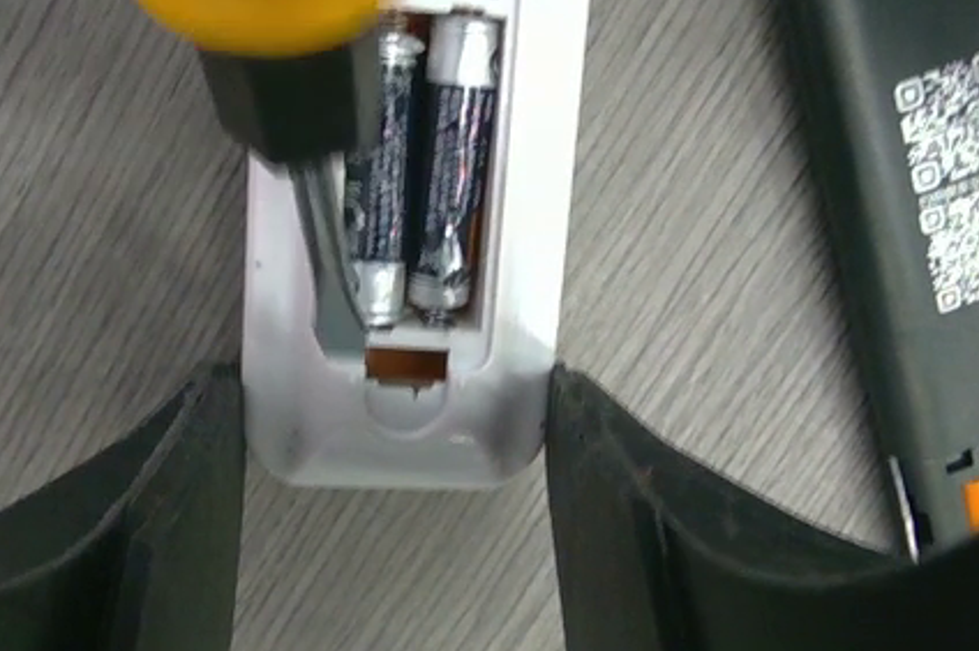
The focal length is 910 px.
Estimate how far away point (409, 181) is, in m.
0.136
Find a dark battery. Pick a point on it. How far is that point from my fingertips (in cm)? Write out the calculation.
Where the fingertips would meet: pixel (397, 388), depth ≈ 14.9 cm
Dark battery: pixel (465, 58), depth ≈ 13.1 cm
Ahead = object depth - fingertip depth = 13.1 - 14.9 = -1.8 cm
Right of the fingertips ≈ 1.0 cm
Down from the fingertips ≈ -5.0 cm
Distance = sqrt(ahead^2 + right^2 + down^2) = sqrt((-1.8)^2 + 1.0^2 + (-5.0)^2) = 5.4 cm
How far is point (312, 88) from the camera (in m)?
0.063
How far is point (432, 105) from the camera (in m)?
0.133
